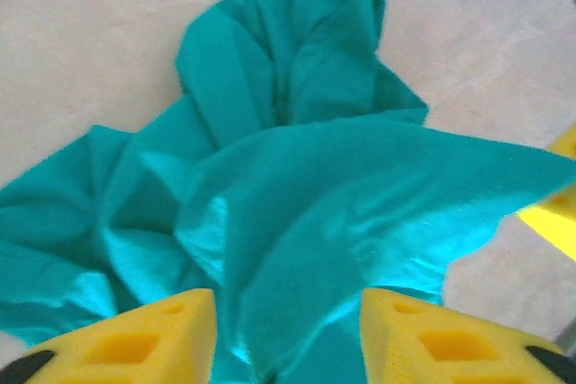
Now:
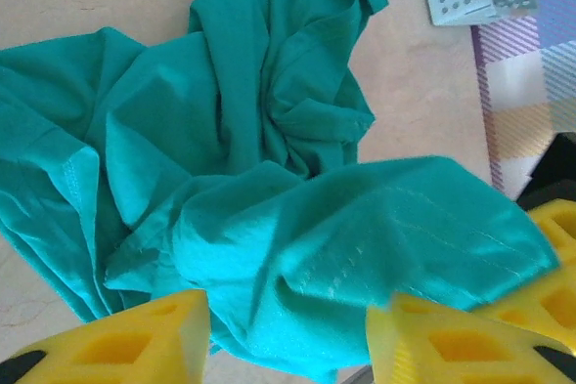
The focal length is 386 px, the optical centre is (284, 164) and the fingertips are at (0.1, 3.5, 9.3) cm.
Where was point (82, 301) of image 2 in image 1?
out of view
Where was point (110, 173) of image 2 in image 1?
[129, 283]
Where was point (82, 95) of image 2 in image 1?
[82, 208]
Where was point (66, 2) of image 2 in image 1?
[53, 112]
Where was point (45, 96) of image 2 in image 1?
[46, 223]
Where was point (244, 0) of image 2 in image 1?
[226, 39]
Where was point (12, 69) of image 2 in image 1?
[13, 205]
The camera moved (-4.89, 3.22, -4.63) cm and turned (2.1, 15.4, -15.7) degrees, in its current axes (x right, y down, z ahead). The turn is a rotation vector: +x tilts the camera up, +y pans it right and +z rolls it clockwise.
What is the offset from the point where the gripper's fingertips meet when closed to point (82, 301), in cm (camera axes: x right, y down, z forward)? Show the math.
Same point in image 1: out of view, so can't triangulate
Estimated depth ≈ 22.2 cm
Right of the camera ≈ -11.8 cm
Down from the camera ≈ 8.0 cm
From the fingertips = (right, down, depth) − fingertips = (-11.8, 8.0, 22.2) − (0.1, 3.5, 9.3) = (-11.9, 4.5, 12.9) cm
Would closing now pinch that exact spot? no
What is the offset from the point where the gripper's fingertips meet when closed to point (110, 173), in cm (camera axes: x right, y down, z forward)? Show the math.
Same point in image 1: (129, 283)
Lens distortion: small
Without the rotation = (129, 283) rotated by (-2.1, -15.4, 15.7) degrees = (-48, 250)
Shift in x = -48 − 110 = -158 px
Pixels from centre = -48 − 284 = -332 px
Depth = (focal length × move right − pixels from centre × move ahead) ÷ shift = (386 × (-4.89) − (-332) × (-4.63)) ÷ (-158) = (-1887.54 − 1537.16) ÷ (-158) = -3424.7 ÷ (-158) = 21.7 cm
Right of the camera = (x − centre x) × depth ÷ focal length = (110 − 284) × 21.7 ÷ 386 = -9.8 cm
Down from the camera = (y − centre y) × depth ÷ focal length = (173 − 164) × 21.7 ÷ 386 = 0.5 cm
From the fingertips = (right, down, depth) − fingertips = (-9.8, 0.5, 21.7) − (0.1, 3.5, 9.3) = (-9.9, -3.0, 12.4) cm
Would closing now pinch that exact spot? no
